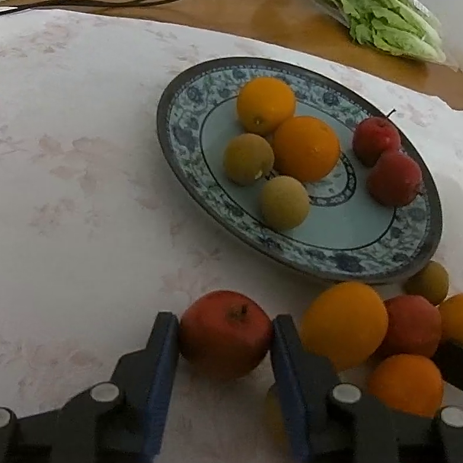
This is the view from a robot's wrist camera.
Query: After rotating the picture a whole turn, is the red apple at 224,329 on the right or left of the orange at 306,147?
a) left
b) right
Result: a
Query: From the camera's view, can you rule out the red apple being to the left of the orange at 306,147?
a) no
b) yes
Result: a
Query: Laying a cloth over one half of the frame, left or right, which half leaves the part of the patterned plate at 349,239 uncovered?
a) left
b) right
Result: a
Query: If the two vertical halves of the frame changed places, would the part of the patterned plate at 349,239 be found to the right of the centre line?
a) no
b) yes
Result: a
